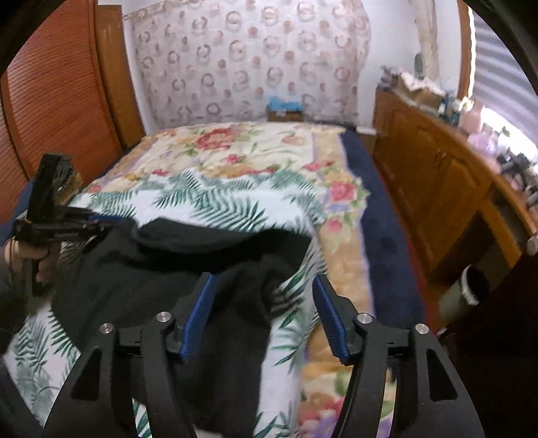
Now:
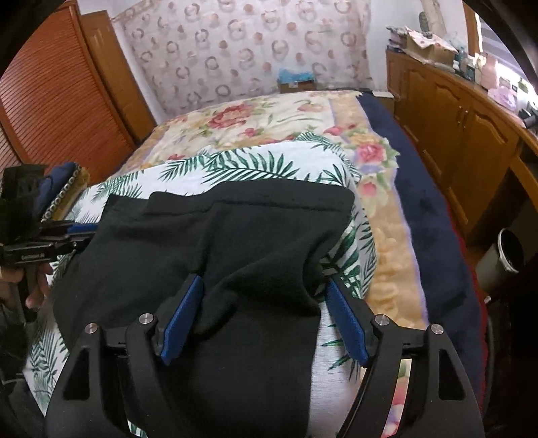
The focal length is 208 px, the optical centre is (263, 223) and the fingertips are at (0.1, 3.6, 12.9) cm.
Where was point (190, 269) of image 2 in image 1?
[175, 284]
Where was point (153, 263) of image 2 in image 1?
[145, 276]
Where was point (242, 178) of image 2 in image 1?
[223, 218]
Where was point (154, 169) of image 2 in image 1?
[147, 193]
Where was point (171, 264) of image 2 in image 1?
[160, 278]
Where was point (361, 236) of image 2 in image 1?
[314, 272]
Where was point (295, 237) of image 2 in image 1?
[259, 266]
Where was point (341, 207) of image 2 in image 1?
[299, 249]
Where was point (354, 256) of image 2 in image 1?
[300, 289]
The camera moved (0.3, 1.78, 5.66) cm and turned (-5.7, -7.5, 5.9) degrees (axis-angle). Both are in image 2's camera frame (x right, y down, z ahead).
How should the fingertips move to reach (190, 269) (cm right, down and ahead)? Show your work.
In image 1: (175, 284)
Lens distortion: too large to triangulate
Depth by eye ≈ 12.3 cm
Right of the camera ≈ -4.6 cm
Down from the camera ≈ 2.9 cm
From the fingertips = (right, down, depth) - fingertips = (-4.6, 2.9, 12.3) - (0.1, 3.6, 12.9) = (-4.7, -0.7, -0.6) cm
Would closing now pinch that exact spot? maybe
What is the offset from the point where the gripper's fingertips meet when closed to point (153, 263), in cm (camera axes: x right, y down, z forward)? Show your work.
In image 1: (145, 276)
Lens distortion: too large to triangulate
Depth by eye ≈ 13.4 cm
Right of the camera ≈ -8.0 cm
Down from the camera ≈ 2.9 cm
From the fingertips = (right, down, depth) - fingertips = (-8.0, 2.9, 13.4) - (0.1, 3.6, 12.9) = (-8.1, -0.7, 0.5) cm
Would closing now pinch that exact spot? no
